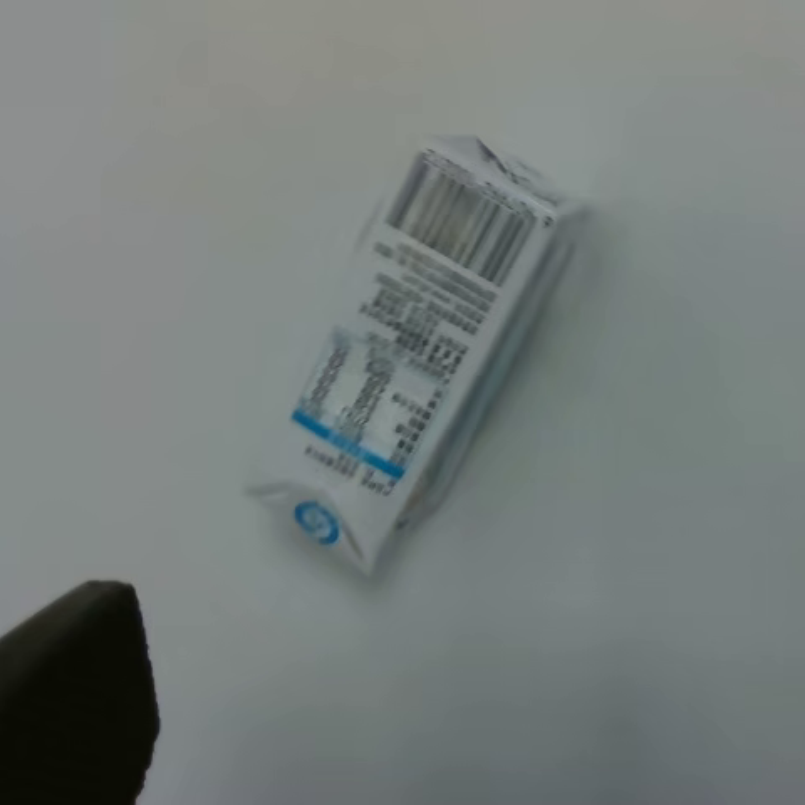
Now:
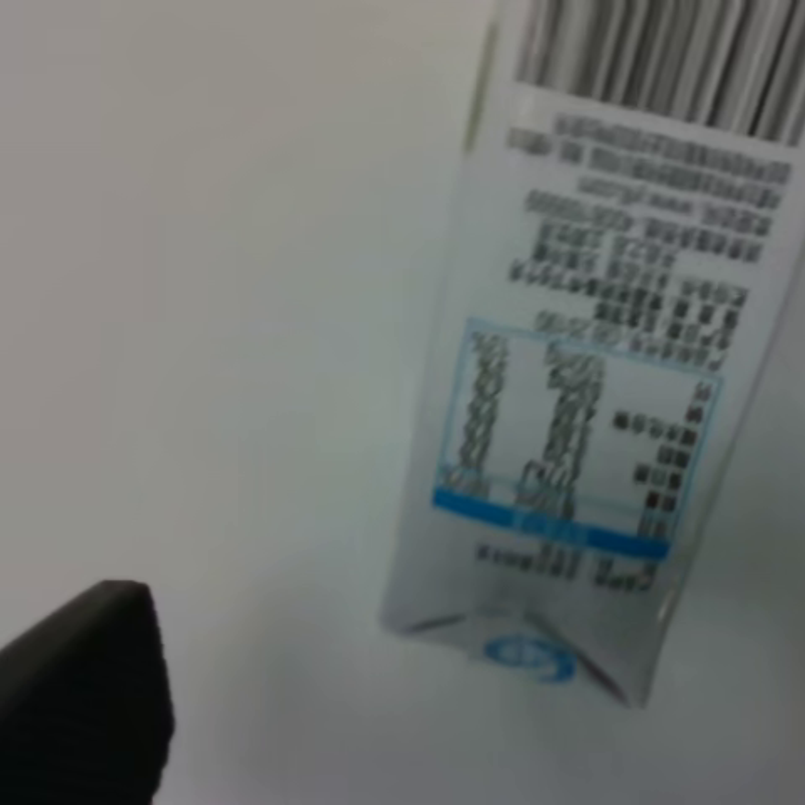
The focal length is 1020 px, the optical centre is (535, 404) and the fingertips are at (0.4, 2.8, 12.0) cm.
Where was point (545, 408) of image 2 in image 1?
[361, 381]
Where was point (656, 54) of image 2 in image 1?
[448, 229]
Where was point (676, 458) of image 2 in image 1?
[418, 425]
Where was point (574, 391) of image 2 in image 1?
[377, 376]
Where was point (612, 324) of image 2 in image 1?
[403, 347]
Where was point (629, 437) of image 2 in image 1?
[397, 407]
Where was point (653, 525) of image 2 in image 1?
[398, 458]
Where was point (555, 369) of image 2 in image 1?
[370, 362]
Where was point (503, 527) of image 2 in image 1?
[323, 439]
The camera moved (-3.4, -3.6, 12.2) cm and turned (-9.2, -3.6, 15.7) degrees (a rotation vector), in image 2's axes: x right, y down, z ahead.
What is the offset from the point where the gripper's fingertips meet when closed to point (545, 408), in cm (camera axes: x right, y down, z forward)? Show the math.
Match in image 1: (361, 381)
Lens distortion: small
Corrected for the turn = (361, 381) rotated by (9.2, 3.6, -15.7) degrees = (402, 258)
Disparity in y = 258 - 408 = -150 px
Pixels from centre = 258 - 404 = -146 px
Depth = (focal length * move down - pixels from centre * move ahead) / disparity = (1020 * (-3.6) - (-146) * 12.2) / (-150) = (-3672 - (-1781.2)) / (-150) = -1890.8 / (-150) = 12.6 cm
Right of the camera = (x - centre x) * depth / focal length = (545 - 535) * 12.6 / 1020 = 0.1 cm
Down from the camera = (y - centre y) * depth / focal length = (408 - 404) * 12.6 / 1020 = 0.0 cm
Offset = (right, down, depth) - fingertips = (0.1, 0.0, 12.6) - (0.4, 2.8, 12.0) = (-0.3, -2.8, 0.6) cm
Would the fingertips close on that exact spot? no
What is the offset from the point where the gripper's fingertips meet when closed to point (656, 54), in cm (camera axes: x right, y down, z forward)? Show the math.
Match in image 1: (448, 229)
Lens distortion: small
Corrected for the turn = (448, 229) rotated by (9.2, 3.6, -15.7) degrees = (441, 80)
Disparity in x = 441 - 656 = -215 px
Pixels from centre = 441 - 535 = -94 px
Depth = (focal length * move right - pixels from centre * move ahead) / disparity = (1020 * (-3.4) - (-94) * 12.2) / (-215) = (-3468 - (-1146.8)) / (-215) = -2321.2 / (-215) = 10.8 cm
Right of the camera = (x - centre x) * depth / focal length = (656 - 535) * 10.8 / 1020 = 1.3 cm
Down from the camera = (y - centre y) * depth / focal length = (54 - 404) * 10.8 / 1020 = -3.7 cm
Offset = (right, down, depth) - fingertips = (1.3, -3.7, 10.8) - (0.4, 2.8, 12.0) = (0.9, -6.5, -1.2) cm
Would the fingertips close on that exact spot? no
